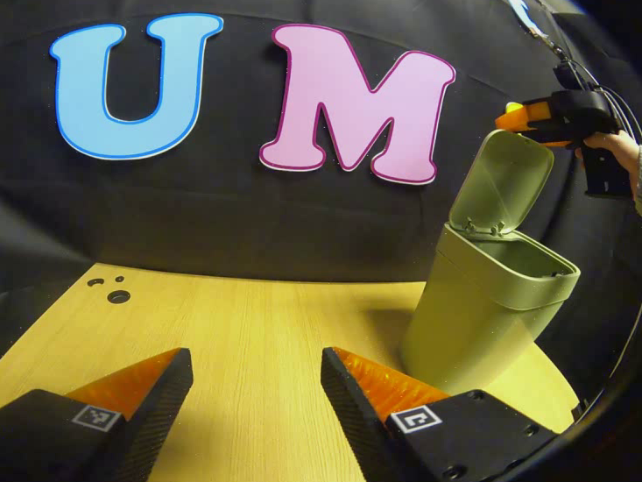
[request] please estimate depth for the point at x=228, y=332
Give it in cm. Round it.
[reply] 46 cm
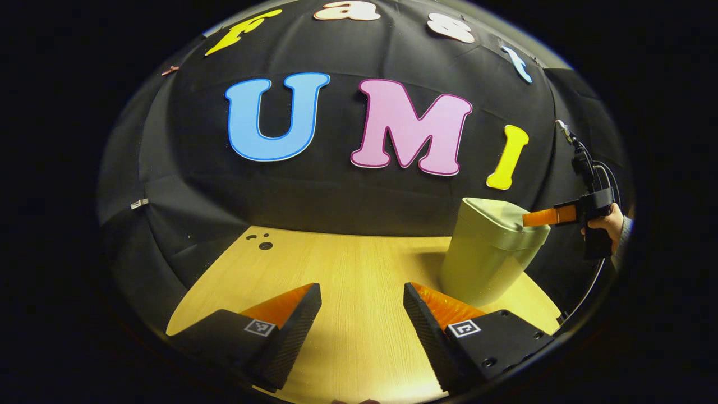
[request] please estimate depth for the point at x=288, y=154
Give it in cm. Round it.
[reply] 47 cm
